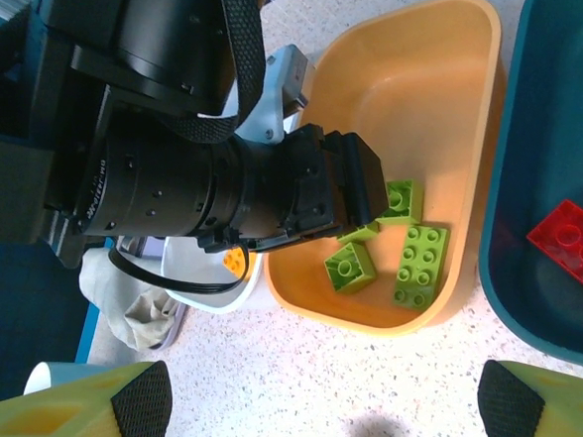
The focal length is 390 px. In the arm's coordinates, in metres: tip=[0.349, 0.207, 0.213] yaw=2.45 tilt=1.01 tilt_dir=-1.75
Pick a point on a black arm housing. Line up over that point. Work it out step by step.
Black arm housing: pixel (178, 183)
Where the gripper would land: (520, 382)
Gap right in the image ≈ -0.073 m
Gap up in the image ≈ 0.079 m
Image right, in the arm's axes = (cos(yaw), sin(yaw)) = (cos(2.45), sin(2.45)) = (-0.770, 0.638)
Image up, in the arm's axes = (-sin(yaw), cos(yaw)) = (-0.638, -0.770)
Move = gap right × image right + gap up × image up = -0.073 × (-0.770, 0.638) + 0.079 × (-0.638, -0.770) = (0.006, -0.107) m
Target = tip + move = (0.349, 0.207) + (0.006, -0.107) = (0.355, 0.100) m
Distance to move = √(0.006² + (-0.107)²) = 0.107 m
Lined up already (within 0.02 m)? 0.107 ≥ 0.02, so no
